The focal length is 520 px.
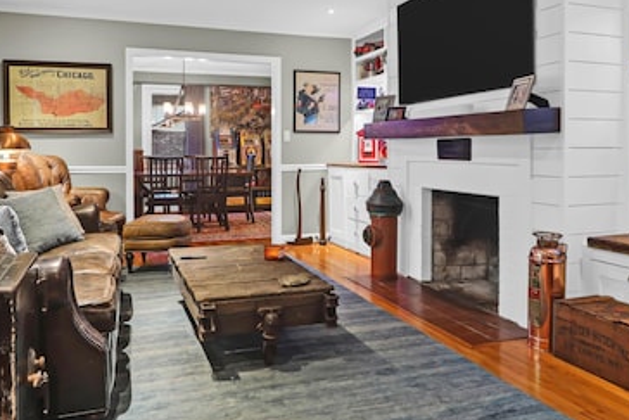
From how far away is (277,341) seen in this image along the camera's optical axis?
9.37 ft

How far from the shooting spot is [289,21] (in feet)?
18.3

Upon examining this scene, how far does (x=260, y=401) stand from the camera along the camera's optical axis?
2.33 meters

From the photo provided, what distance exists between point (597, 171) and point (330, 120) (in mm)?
3637

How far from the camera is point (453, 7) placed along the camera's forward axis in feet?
12.2

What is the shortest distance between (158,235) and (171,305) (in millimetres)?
974

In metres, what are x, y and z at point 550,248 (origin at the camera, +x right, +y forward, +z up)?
(1.29, 2.96, -0.20)

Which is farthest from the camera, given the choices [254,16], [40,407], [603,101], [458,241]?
[254,16]

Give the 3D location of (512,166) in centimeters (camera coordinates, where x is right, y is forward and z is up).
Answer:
(125, 336, 29)

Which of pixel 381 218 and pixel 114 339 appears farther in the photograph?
pixel 381 218

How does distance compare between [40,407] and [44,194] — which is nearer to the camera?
[40,407]

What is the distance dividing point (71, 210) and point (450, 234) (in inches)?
117

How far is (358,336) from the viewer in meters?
3.13

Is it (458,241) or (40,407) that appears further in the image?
(458,241)

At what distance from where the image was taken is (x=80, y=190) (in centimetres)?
467

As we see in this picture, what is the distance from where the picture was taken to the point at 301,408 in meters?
2.27

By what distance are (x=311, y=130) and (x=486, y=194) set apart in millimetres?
3018

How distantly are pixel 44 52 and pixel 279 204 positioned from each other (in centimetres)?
297

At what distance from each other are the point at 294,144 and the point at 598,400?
171 inches

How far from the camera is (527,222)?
10.7 ft

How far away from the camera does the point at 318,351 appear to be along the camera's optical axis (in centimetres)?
289

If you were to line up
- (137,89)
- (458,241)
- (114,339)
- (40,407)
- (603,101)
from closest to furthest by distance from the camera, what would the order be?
(40,407) → (114,339) → (603,101) → (458,241) → (137,89)

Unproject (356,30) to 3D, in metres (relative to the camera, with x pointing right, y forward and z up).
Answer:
(0.49, 6.01, 2.13)
